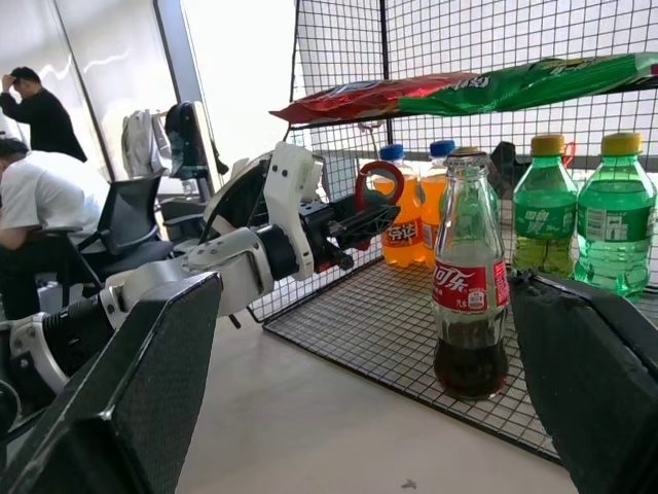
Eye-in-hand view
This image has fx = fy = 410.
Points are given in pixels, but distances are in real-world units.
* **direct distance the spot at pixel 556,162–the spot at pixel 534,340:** 0.367 m.
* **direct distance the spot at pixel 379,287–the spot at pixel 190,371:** 0.427 m.
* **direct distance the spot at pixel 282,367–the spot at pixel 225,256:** 0.125 m.
